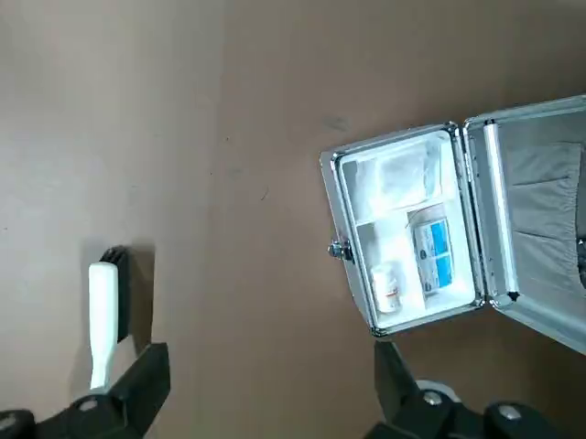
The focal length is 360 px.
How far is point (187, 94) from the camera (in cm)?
50.5
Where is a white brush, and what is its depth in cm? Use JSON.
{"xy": [103, 272], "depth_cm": 49.1}
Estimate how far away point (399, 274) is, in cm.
47.7
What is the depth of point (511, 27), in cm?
52.1
